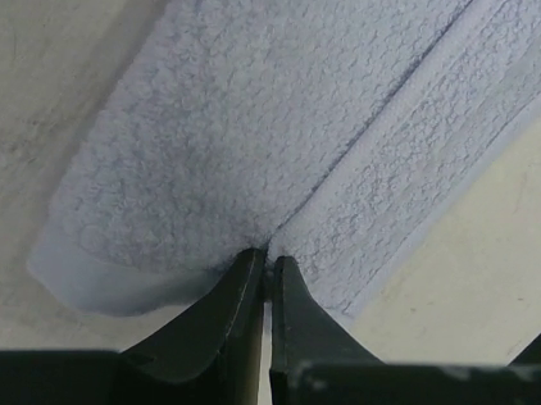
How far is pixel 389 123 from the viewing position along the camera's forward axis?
0.483ft

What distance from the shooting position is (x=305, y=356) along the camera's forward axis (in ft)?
0.253

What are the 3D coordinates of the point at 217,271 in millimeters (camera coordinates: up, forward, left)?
(-20, 150, 16)

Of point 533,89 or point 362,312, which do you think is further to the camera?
point 362,312

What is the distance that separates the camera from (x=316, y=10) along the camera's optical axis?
12.2cm

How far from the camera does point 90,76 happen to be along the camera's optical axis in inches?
4.30

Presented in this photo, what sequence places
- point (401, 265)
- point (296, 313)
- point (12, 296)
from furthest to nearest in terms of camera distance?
point (401, 265) > point (12, 296) > point (296, 313)

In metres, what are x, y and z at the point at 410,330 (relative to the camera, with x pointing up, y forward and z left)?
(-0.052, 0.205, -0.058)

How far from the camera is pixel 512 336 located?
0.797 feet

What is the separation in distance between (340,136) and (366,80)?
0.017 metres

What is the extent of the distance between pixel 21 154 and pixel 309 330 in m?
0.074

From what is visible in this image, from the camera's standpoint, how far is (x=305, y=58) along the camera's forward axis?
12.7 cm

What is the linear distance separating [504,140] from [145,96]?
0.121 metres

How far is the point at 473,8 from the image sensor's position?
0.138 m

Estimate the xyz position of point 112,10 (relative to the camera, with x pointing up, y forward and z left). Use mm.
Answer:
(39, 104, 33)

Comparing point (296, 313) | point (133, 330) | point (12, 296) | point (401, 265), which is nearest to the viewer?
point (296, 313)

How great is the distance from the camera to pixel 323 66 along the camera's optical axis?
130mm

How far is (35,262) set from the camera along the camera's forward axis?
0.413 feet

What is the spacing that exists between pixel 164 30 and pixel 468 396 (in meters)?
0.100

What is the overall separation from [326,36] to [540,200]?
4.85 inches

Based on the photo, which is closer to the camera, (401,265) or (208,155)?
(208,155)

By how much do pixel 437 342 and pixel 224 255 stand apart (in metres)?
0.122

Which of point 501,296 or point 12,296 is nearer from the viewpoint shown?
point 12,296
